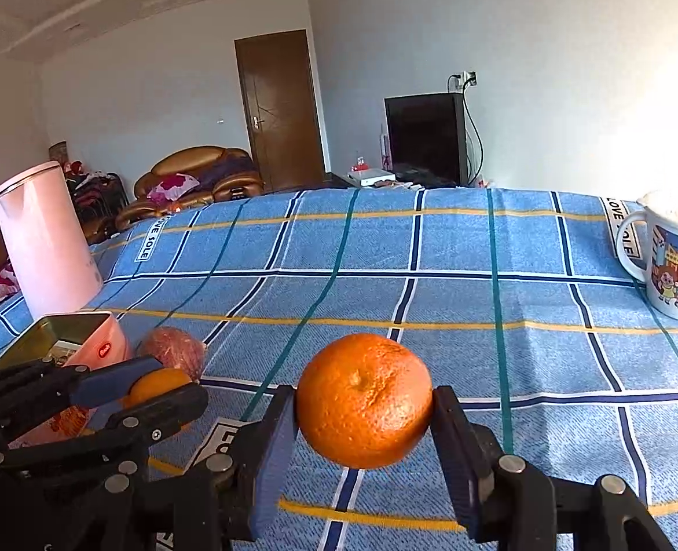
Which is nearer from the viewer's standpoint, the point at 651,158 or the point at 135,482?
the point at 135,482

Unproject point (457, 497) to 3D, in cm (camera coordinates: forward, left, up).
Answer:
(7.0, -2.8, -5.3)

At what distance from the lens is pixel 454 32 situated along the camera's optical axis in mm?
1403

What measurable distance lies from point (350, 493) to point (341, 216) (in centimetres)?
30.3

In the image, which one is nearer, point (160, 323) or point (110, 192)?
point (160, 323)

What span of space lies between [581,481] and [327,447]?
130 mm

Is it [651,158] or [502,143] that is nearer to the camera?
[651,158]

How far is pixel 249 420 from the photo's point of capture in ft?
0.670

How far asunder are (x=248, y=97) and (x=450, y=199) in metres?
4.237

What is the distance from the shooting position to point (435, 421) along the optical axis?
0.320 feet

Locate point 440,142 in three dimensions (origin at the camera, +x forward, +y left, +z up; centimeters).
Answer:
(156.1, -47.0, 64.0)

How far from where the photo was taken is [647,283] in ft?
0.792

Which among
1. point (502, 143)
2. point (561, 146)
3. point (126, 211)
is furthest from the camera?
point (126, 211)

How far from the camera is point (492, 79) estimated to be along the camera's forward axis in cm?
128.9

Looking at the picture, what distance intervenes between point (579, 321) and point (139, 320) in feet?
1.387

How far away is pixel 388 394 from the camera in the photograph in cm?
9.9

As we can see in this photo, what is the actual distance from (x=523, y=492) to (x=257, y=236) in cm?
40.0

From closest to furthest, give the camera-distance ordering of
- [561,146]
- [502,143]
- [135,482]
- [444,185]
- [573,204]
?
1. [135,482]
2. [573,204]
3. [561,146]
4. [502,143]
5. [444,185]

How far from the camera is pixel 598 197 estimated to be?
12.74 inches

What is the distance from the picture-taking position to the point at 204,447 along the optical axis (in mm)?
187

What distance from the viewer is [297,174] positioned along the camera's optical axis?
4.418 m

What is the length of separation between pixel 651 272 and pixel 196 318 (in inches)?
17.01

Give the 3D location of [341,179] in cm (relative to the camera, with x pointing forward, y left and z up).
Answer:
(411.9, -1.9, 113.2)
